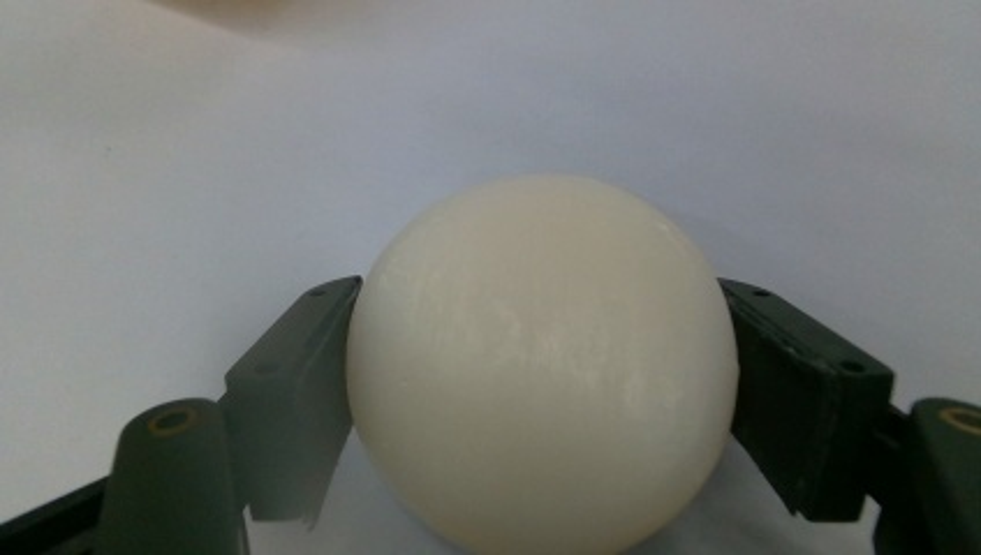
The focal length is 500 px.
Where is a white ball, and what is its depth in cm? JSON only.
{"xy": [542, 373], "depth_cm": 6.5}
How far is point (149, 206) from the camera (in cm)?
14.6
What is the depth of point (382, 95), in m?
0.153
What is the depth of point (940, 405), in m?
0.061
